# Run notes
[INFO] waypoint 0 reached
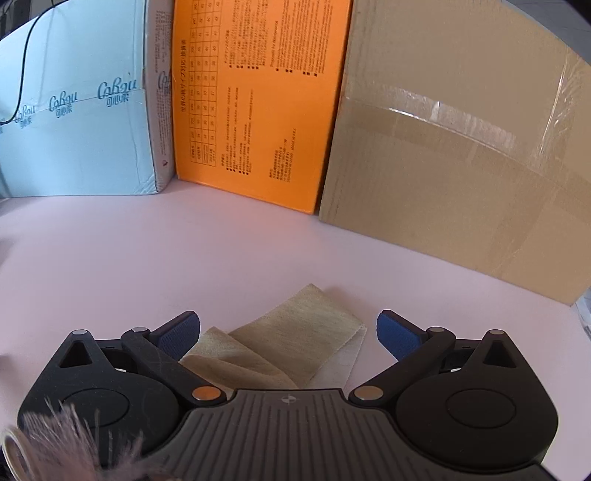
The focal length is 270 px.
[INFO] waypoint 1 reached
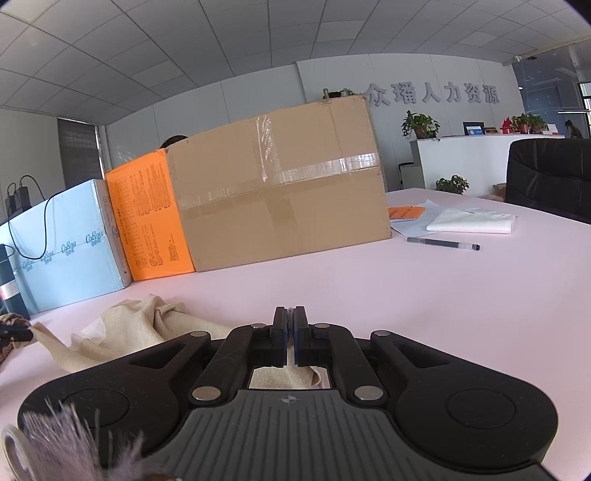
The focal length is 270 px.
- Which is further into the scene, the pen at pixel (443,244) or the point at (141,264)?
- the point at (141,264)
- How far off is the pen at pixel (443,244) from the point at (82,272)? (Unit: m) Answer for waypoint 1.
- roughly 0.817 m
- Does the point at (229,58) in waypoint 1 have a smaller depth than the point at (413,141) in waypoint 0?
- no
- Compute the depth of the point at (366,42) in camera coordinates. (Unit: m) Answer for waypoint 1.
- roughly 3.202 m
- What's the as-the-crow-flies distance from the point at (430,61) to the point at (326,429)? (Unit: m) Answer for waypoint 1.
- roughly 5.514 m
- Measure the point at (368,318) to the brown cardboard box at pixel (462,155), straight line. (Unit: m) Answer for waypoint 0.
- roughly 0.173 m
